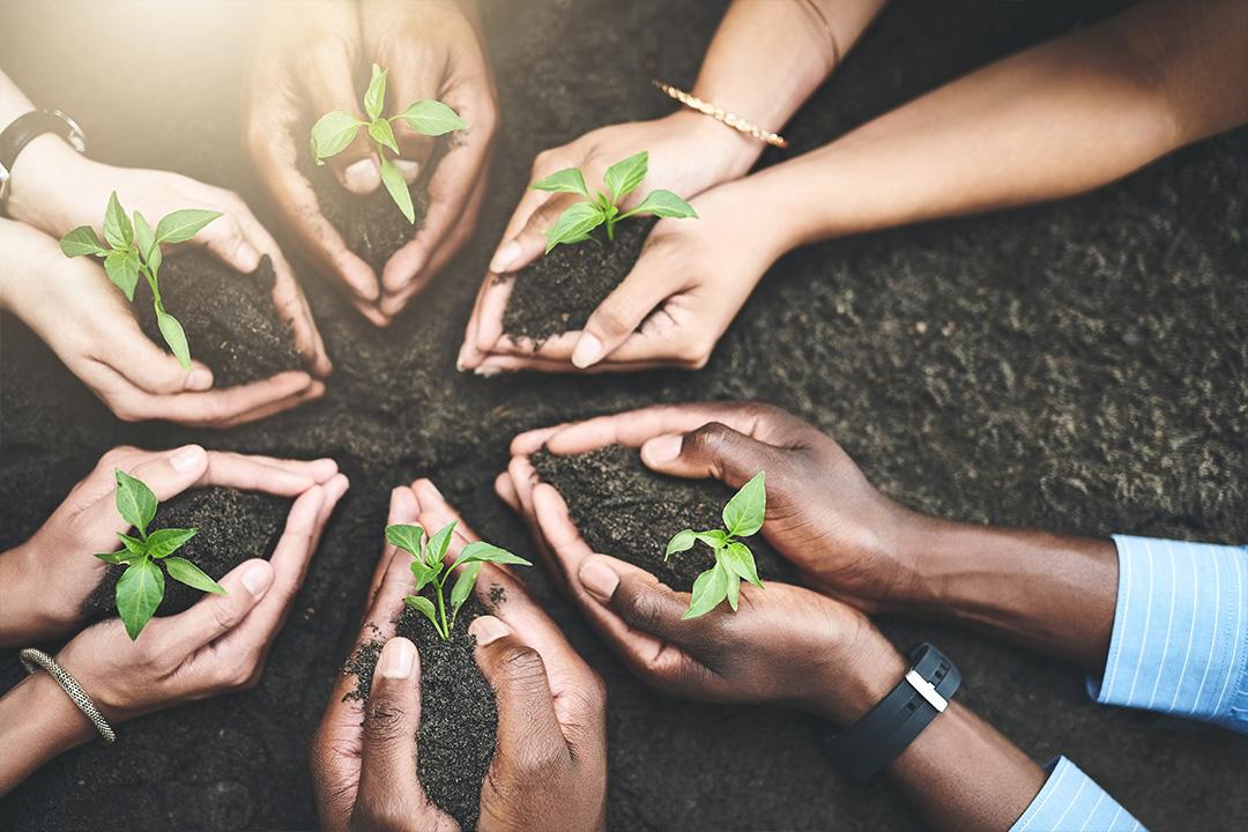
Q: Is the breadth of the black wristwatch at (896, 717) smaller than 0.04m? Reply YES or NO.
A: YES
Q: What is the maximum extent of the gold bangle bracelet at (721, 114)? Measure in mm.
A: 68mm
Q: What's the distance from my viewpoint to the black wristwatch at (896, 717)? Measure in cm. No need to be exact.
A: 53cm
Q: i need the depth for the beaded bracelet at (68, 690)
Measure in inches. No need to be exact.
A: 20in
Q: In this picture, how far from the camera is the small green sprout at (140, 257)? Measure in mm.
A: 499mm
